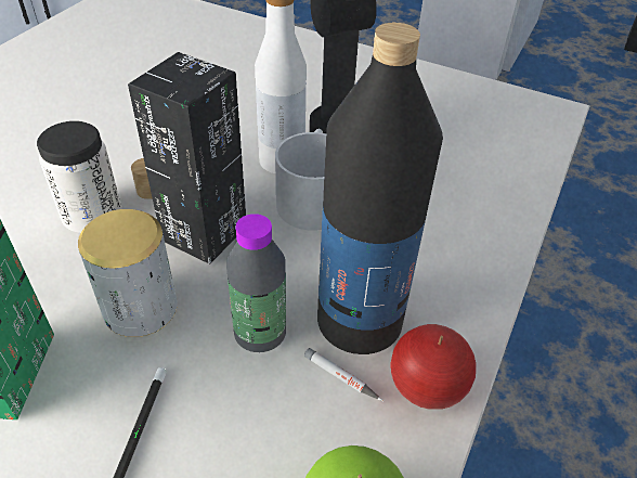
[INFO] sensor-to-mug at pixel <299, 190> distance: 0.679 m.
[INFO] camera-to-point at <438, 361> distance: 0.516 m.
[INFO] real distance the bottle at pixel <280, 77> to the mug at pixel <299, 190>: 0.130 m.
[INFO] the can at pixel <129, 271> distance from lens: 0.535 m.
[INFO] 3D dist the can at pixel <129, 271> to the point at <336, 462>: 0.241 m.
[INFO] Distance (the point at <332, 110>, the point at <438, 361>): 0.397 m.
